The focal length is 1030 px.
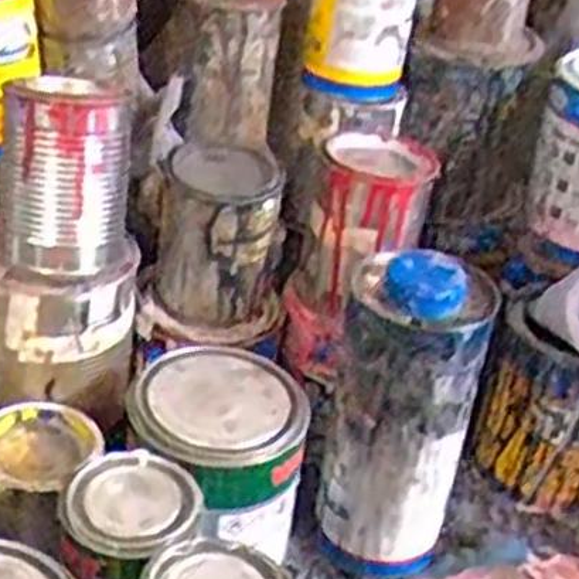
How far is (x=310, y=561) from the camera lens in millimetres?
680

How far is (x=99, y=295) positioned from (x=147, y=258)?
0.069 metres

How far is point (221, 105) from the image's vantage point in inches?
27.97

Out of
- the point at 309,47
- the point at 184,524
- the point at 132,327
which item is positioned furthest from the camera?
the point at 309,47

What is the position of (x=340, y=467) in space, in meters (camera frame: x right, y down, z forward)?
(0.032, 0.111, 0.646)

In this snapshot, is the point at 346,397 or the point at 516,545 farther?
the point at 516,545

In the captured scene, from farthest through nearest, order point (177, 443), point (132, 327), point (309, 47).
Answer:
point (309, 47)
point (132, 327)
point (177, 443)

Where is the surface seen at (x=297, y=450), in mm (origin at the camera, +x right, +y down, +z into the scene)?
(5, 93, 598)

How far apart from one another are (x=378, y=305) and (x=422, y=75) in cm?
24.5

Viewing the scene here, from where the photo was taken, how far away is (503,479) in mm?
752

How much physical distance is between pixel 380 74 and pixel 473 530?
329mm

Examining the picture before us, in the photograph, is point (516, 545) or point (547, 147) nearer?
point (516, 545)

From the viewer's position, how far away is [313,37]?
0.740 m

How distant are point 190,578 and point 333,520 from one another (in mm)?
196

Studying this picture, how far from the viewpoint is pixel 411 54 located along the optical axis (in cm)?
75.9

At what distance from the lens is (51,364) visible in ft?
2.018

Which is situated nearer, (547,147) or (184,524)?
(184,524)

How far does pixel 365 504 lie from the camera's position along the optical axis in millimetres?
645

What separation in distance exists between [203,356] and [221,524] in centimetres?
10.4

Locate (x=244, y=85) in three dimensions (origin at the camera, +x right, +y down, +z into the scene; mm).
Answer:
(-31, -137, 703)

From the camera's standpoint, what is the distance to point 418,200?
64.0 cm

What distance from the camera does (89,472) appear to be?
1.769 feet

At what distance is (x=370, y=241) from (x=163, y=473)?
0.650ft
